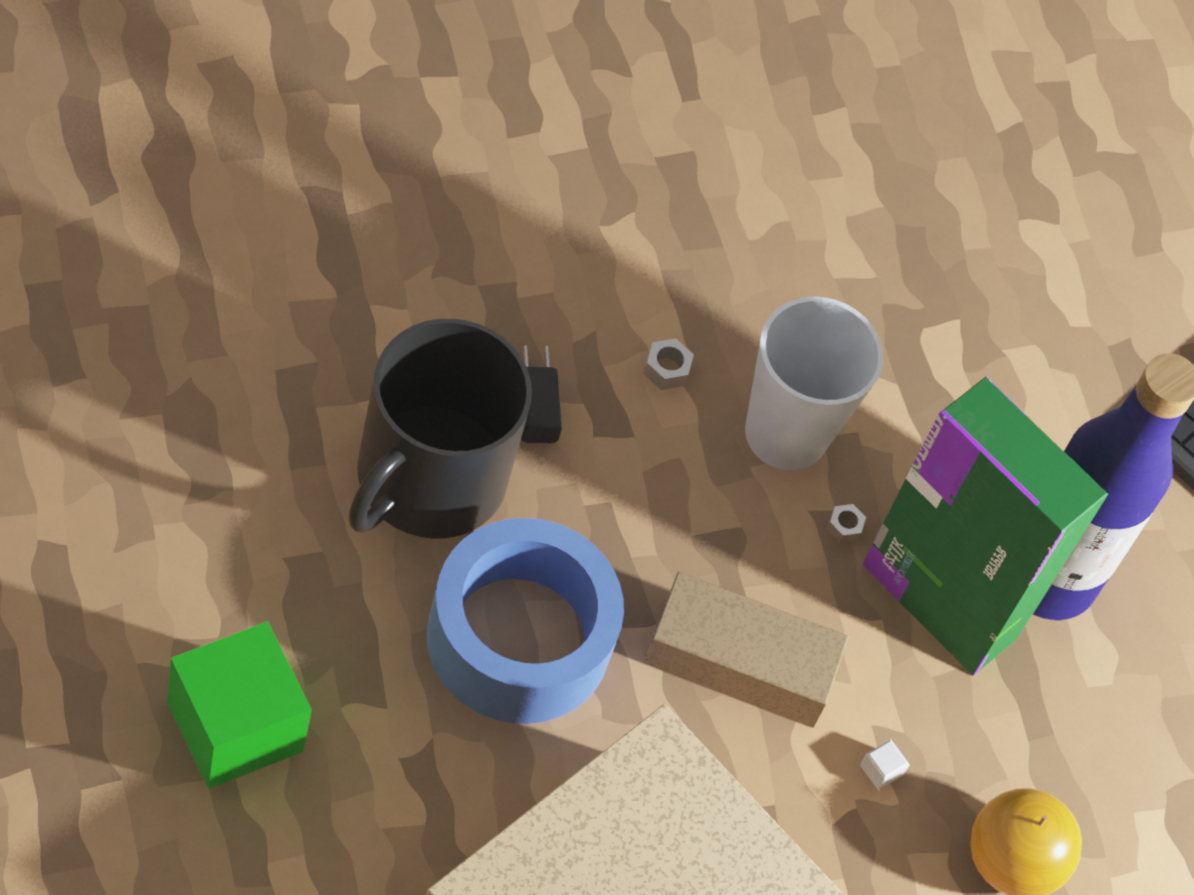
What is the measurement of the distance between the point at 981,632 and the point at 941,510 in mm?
86

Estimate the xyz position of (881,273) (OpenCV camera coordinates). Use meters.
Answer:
(0.176, -0.107, 1.946)

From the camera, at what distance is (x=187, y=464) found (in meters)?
1.805

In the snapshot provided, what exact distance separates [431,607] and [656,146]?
362mm

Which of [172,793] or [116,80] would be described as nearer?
[172,793]

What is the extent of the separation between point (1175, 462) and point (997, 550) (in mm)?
226

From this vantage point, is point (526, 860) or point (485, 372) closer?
point (526, 860)

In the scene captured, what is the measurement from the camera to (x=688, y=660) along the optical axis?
176.8 centimetres

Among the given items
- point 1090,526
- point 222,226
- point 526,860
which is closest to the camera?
point 526,860

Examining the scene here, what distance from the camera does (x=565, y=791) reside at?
5.423ft

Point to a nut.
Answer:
(673, 353)

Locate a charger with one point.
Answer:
(542, 404)

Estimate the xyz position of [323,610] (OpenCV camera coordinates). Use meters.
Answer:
(-0.154, 0.092, 1.773)

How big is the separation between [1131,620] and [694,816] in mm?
342

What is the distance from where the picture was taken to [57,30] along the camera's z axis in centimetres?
193.7

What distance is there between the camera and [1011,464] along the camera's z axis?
1678 millimetres

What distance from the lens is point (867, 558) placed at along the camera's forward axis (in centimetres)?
183.3

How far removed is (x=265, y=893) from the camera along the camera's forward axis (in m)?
1.686

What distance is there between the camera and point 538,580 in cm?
180.0
